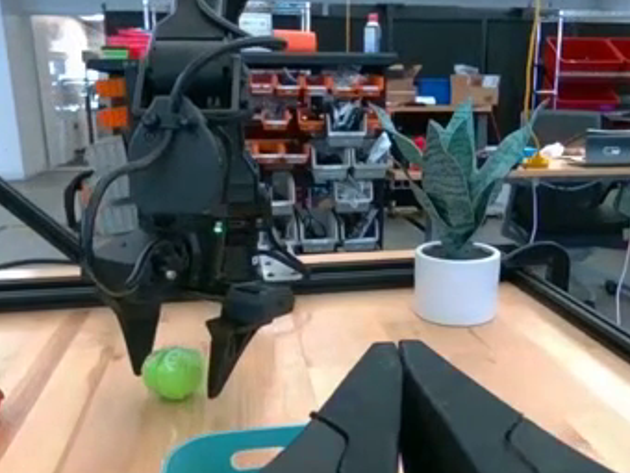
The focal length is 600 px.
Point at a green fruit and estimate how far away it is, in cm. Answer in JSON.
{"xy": [171, 370], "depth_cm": 49.3}
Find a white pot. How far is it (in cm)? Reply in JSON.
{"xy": [454, 281], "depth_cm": 64.9}
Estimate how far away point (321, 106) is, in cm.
231.5
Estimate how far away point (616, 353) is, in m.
0.586
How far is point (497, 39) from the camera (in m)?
4.689
